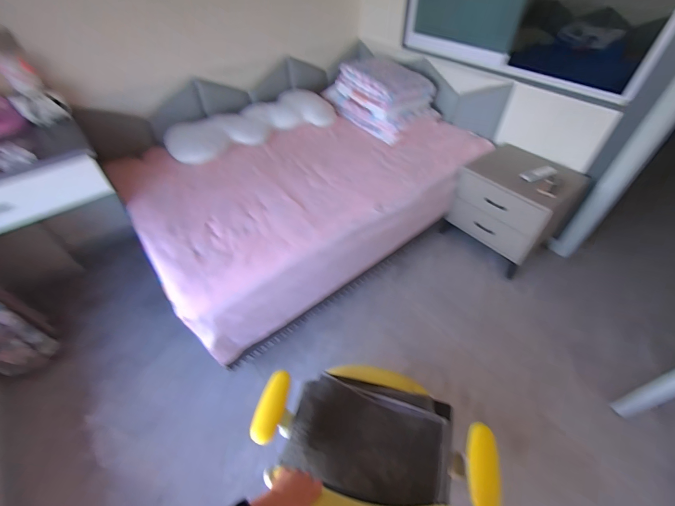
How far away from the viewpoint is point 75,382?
45.40 inches

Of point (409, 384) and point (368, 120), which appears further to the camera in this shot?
point (368, 120)

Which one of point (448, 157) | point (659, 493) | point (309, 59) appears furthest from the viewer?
point (309, 59)

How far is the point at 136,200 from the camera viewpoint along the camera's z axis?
1.253 m

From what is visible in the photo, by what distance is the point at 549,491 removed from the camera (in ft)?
3.115

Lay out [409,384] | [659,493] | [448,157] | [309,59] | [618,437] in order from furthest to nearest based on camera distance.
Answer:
[309,59] > [448,157] > [618,437] > [659,493] > [409,384]

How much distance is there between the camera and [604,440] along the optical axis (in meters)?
1.145

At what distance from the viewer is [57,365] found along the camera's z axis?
1163 millimetres

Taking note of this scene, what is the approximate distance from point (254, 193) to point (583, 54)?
87.97 inches

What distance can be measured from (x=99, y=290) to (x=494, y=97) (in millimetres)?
1984

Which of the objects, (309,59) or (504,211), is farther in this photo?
(309,59)

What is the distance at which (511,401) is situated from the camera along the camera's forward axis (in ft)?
3.775

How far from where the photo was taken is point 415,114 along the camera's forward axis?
5.096ft

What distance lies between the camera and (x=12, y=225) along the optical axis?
3.332ft

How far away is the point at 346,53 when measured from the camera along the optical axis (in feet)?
5.732

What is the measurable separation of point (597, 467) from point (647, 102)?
50.97 inches

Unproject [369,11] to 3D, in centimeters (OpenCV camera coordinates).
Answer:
(16.9, -127.3, 164.3)

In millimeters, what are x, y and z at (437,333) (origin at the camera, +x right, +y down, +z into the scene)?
(448, 360, 1392)

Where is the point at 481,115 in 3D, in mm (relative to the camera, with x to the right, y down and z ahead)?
(706, -673, 1528)

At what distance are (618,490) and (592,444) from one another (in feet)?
0.465

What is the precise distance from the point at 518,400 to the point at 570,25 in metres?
2.232

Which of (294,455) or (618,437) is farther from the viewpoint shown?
(618,437)

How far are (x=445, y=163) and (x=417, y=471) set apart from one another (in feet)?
4.153
